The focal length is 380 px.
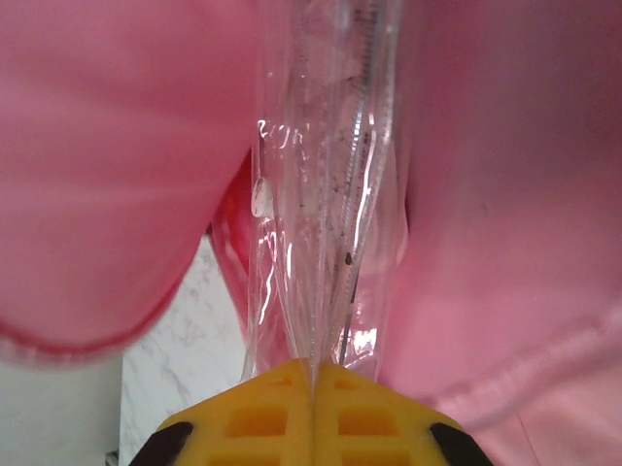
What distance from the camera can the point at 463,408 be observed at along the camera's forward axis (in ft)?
0.54

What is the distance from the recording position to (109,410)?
0.72m

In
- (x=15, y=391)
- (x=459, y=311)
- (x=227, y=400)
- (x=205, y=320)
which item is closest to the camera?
(x=227, y=400)

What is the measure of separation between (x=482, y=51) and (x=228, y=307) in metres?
0.35

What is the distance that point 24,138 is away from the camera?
4.89 inches

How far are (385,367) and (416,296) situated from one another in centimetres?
4.5

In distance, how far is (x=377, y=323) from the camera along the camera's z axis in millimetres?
198

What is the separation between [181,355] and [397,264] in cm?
41.5

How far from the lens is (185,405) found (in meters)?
0.50

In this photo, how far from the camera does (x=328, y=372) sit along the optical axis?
8.3cm

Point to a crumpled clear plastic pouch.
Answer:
[321, 184]

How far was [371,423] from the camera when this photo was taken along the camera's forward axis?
2.80 inches

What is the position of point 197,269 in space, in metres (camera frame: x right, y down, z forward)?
(-0.145, 0.043, 0.491)

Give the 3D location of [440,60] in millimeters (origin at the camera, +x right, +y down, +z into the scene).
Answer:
(57, -77, 167)

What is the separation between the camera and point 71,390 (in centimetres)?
68.2

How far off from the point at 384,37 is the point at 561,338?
5.81 inches

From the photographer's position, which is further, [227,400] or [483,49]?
[483,49]
